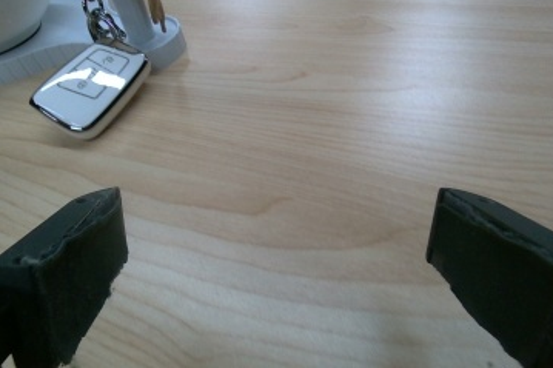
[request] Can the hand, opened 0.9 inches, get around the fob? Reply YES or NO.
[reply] NO
